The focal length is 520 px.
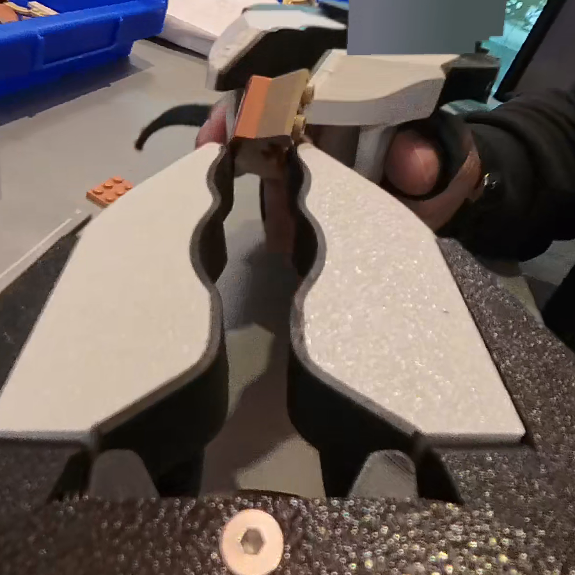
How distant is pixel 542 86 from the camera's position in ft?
2.699

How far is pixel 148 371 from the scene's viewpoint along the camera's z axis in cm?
7.2

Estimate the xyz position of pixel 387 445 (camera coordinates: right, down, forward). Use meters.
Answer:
(0.012, 0.018, 0.069)

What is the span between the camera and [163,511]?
0.056 metres

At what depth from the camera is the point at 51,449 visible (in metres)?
0.064

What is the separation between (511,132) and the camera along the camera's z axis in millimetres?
327

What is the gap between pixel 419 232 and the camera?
0.316ft

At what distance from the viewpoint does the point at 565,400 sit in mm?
72

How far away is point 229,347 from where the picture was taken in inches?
9.00

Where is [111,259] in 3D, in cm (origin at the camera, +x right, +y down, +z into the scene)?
(-3.0, -0.6, 8.7)

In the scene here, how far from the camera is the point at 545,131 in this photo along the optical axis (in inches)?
13.06

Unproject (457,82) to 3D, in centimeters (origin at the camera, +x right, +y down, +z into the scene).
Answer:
(5.4, -6.7, 15.7)
